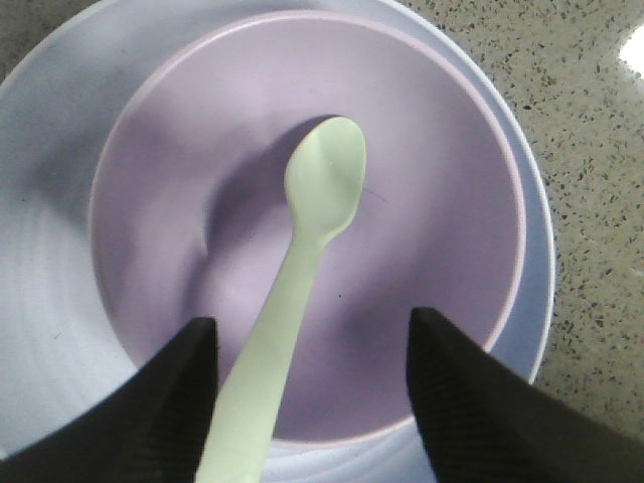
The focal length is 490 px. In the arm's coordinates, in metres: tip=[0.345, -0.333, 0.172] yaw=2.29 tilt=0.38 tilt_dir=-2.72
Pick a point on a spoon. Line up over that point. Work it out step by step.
Spoon: pixel (325, 168)
Where the gripper would land: (296, 311)
Error right in the image ≈ 0.014 m
Error up in the image ≈ 0.049 m
Image right, in the arm's axes = (cos(yaw), sin(yaw)) = (cos(2.29), sin(2.29)) = (-0.659, 0.752)
Image up, in the arm's axes = (-sin(yaw), cos(yaw)) = (-0.752, -0.659)
Move = error right · image right + error up · image up = 0.014 · (-0.659, 0.752) + 0.049 · (-0.752, -0.659) = (-0.046, -0.022) m
Goal = tip + move = (0.345, -0.333) + (-0.046, -0.022) = (0.299, -0.355) m
Length of the move = √((-0.046)² + (-0.022)²) = 0.051 m
Lined up to begin with (within 0.02 m)? 0.051 ≥ 0.02, so no
